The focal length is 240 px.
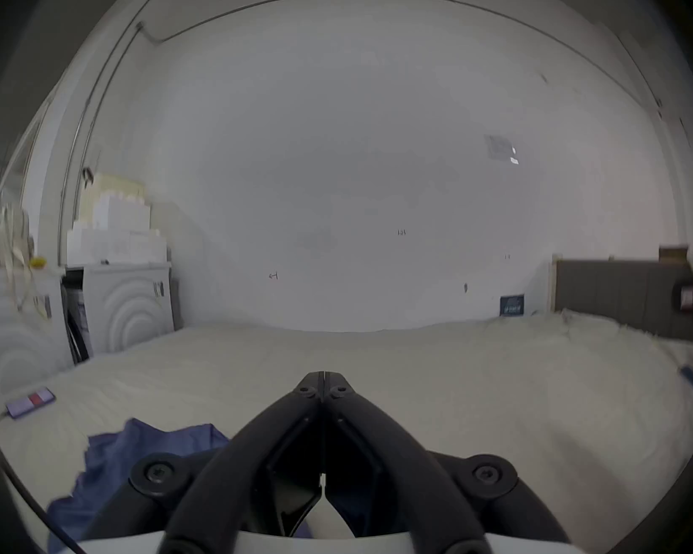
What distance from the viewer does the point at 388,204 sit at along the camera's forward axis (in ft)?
3.681

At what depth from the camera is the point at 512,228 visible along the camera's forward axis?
1.111 metres

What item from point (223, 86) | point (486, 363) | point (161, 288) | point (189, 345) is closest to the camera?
point (486, 363)

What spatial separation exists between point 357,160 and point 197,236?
968 mm

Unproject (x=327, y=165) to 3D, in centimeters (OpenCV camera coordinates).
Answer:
(-8.8, -55.9, 111.4)

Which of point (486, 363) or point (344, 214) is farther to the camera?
point (344, 214)

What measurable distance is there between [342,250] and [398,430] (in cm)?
108.9

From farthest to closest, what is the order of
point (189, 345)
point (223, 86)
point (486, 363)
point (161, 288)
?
point (223, 86)
point (161, 288)
point (189, 345)
point (486, 363)

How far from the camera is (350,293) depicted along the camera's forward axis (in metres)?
1.151

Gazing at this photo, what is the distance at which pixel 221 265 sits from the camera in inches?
46.03

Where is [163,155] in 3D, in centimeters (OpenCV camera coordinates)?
(-119.4, -80.8, 113.1)

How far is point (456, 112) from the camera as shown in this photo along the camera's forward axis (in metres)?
1.075

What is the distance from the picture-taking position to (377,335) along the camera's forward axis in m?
1.018

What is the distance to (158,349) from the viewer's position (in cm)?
66.4

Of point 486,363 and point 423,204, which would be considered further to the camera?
point 423,204

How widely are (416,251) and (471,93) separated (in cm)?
109.6

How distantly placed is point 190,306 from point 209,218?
52.4 cm

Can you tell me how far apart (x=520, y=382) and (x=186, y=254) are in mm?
1595

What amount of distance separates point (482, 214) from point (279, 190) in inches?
42.00

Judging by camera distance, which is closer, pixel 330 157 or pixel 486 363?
pixel 486 363

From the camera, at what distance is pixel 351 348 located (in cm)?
86.3

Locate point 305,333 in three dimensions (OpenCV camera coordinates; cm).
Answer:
(-18.1, 25.7, 104.3)

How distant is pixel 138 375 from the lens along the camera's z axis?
459mm
